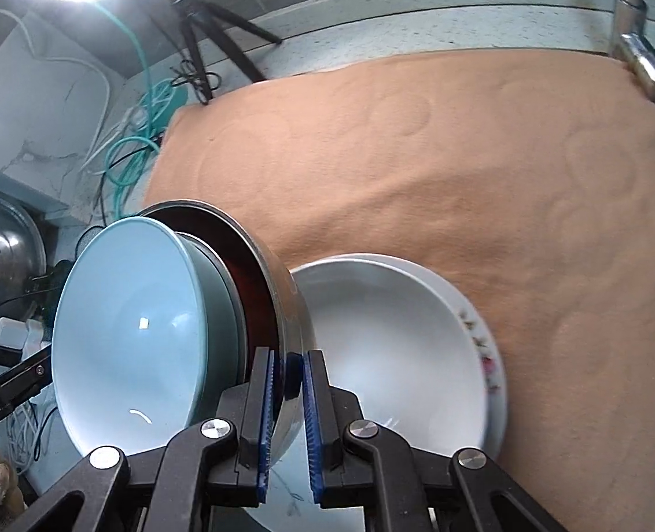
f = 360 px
In this image, the depth of the white plates at column 397, row 342 is roughly 9.1 inches.
Looking through the camera, point column 249, row 287 is about 5.2 inches away.
The direct distance between the white plates at column 397, row 342 and point column 263, row 385 works out to 6.0 inches.
The distance between the lens and point column 165, row 221 is 6.2 inches.
Point column 503, row 152 and point column 267, row 117 are 9.6 inches apart.
Point column 503, row 152 has a depth from the camera of 9.5 inches.
